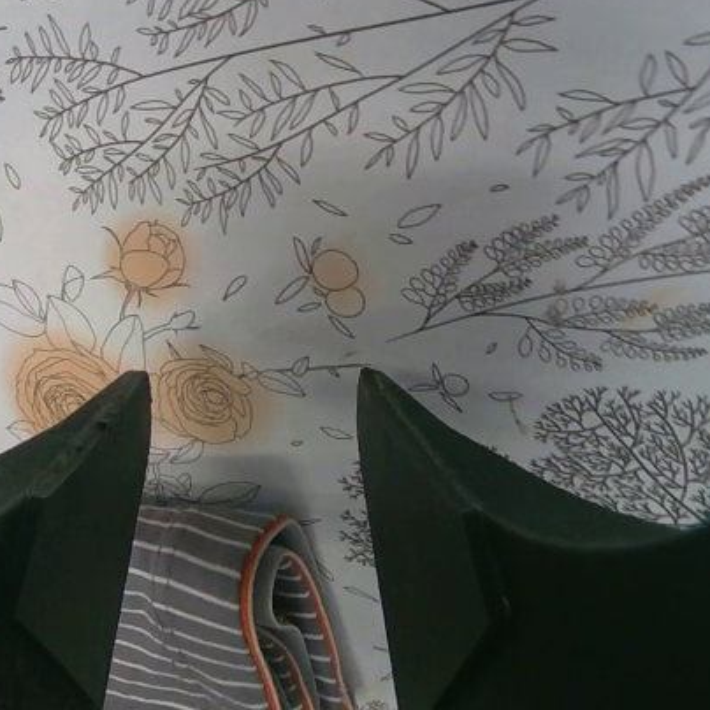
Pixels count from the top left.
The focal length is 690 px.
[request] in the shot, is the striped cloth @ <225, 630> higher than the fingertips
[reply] No.
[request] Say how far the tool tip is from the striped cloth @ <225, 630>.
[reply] 7.2 cm.
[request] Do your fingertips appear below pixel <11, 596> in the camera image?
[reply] No.
